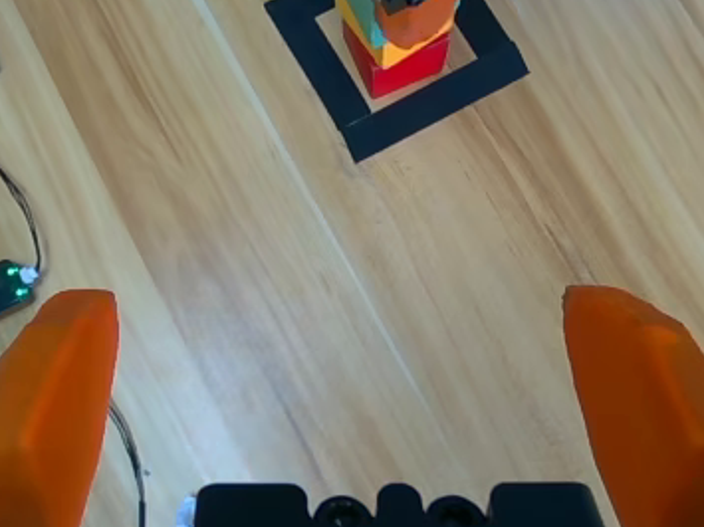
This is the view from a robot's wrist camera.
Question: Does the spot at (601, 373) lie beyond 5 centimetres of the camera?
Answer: yep

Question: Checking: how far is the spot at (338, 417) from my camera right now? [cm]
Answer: 38.1 centimetres

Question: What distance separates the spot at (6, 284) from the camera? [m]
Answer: 0.377 metres

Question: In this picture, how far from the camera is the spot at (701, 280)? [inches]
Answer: 15.4 inches

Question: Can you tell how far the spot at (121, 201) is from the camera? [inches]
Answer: 15.7 inches

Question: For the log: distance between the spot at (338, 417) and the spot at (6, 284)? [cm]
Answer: 17.7 centimetres

